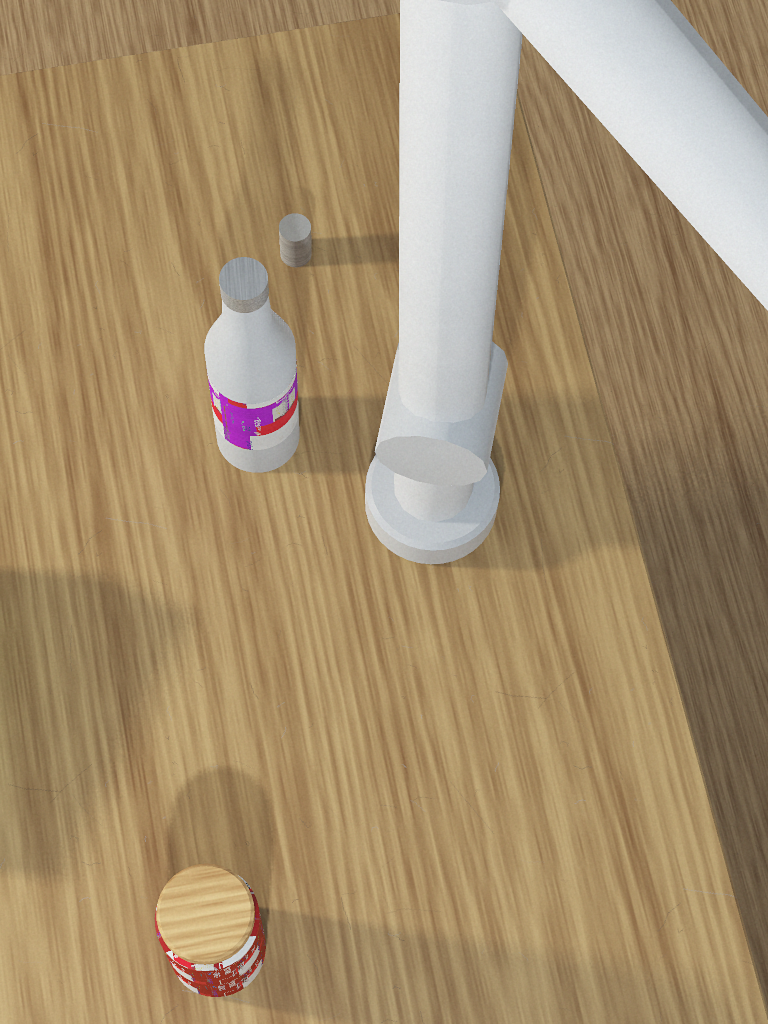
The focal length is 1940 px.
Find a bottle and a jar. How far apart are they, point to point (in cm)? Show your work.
Bottle: pixel (252, 372), depth ~ 125.4 cm
Jar: pixel (211, 930), depth ~ 113.8 cm
Difference across the image ~ 33.6 cm
Depth difference = 125.4 - 113.8 = 11.6 cm
Total distance = sqrt(difference across the image**2 + depth difference**2) = sqrt(33.6**2 + 11.6**2) = 35.5 cm
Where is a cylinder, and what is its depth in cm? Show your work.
Location: (295, 240)
Edge pixels: (294, 213), (296, 266)
Span in pixels = sqrt((296 - 294)**2 + (266 - 213)**2) = 53 px
Actual span ~ 4.2 cm
Depth = focal length * actual span / span in pixels = 1940 * 4.2 / 53 = 153.7 cm
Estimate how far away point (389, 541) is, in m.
1.354
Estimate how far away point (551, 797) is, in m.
1.308
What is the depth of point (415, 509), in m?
1.332
